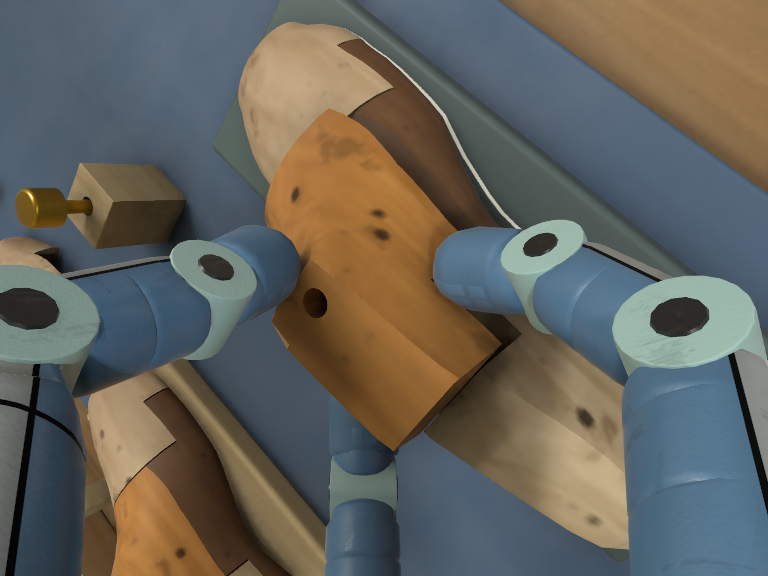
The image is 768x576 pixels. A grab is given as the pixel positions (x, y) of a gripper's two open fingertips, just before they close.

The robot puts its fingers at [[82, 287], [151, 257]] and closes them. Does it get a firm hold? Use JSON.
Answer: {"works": false, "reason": "misses"}

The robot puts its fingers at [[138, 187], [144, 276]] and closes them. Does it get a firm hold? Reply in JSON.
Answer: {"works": false, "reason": "misses"}

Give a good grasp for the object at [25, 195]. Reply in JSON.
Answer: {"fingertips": [[90, 162], [100, 247]]}

